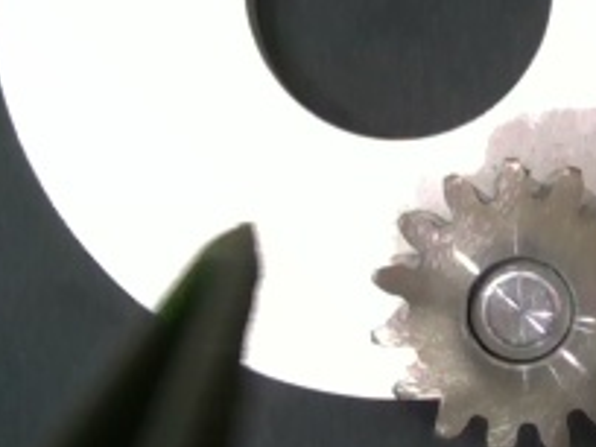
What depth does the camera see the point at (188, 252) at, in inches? 6.3
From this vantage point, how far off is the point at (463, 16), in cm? 15.8
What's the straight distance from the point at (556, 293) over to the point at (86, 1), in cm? 9.0
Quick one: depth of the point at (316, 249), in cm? 15.6
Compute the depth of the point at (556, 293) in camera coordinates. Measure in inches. 4.7
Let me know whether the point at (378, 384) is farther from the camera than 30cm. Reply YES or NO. NO
